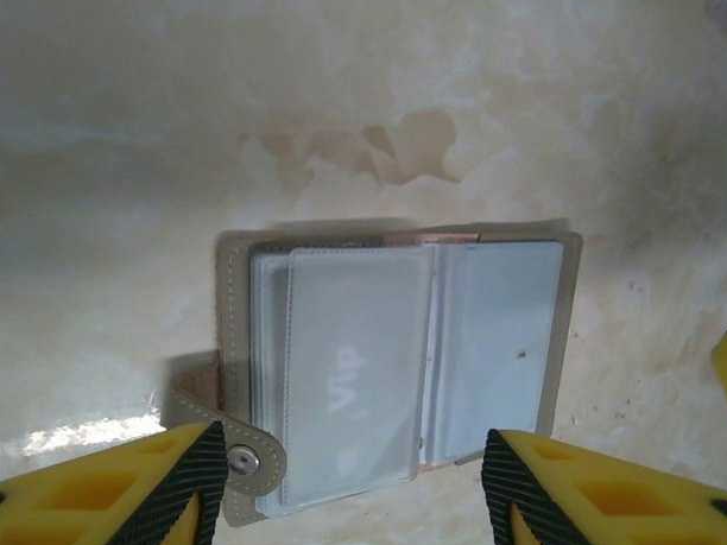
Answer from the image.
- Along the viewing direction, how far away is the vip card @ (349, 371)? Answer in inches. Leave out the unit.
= 6.5
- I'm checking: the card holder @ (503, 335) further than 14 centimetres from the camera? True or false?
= True.
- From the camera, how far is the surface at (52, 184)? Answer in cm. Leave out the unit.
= 12.2
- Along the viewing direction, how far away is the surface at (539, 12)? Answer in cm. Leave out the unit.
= 18.7
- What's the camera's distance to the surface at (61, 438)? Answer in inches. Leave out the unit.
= 5.3
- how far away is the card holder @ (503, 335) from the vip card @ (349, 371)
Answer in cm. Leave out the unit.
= 7.4
